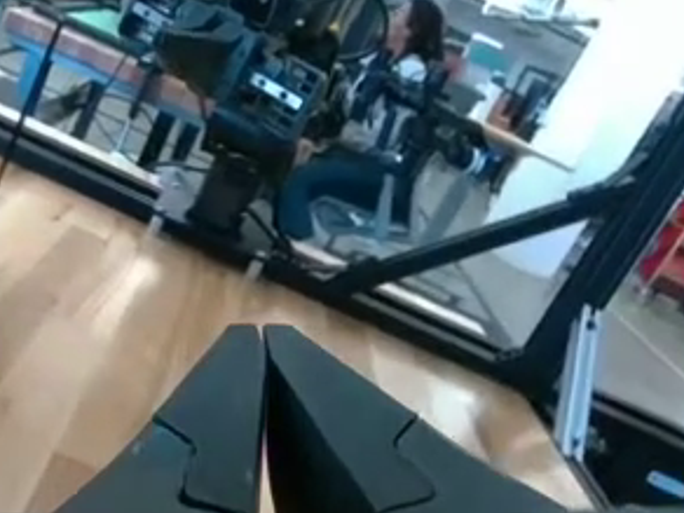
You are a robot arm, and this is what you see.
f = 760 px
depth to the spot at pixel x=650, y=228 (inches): 30.7
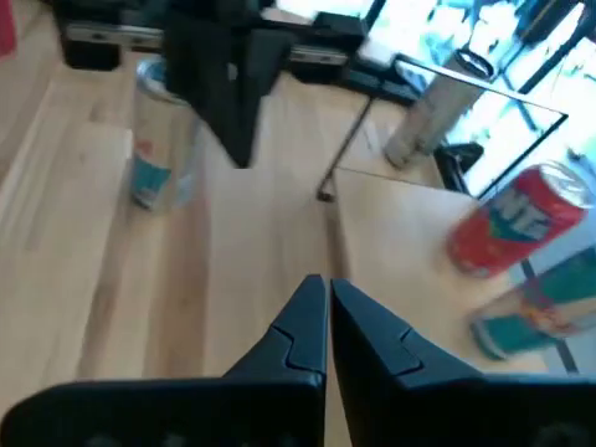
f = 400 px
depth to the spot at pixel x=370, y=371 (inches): 2.7
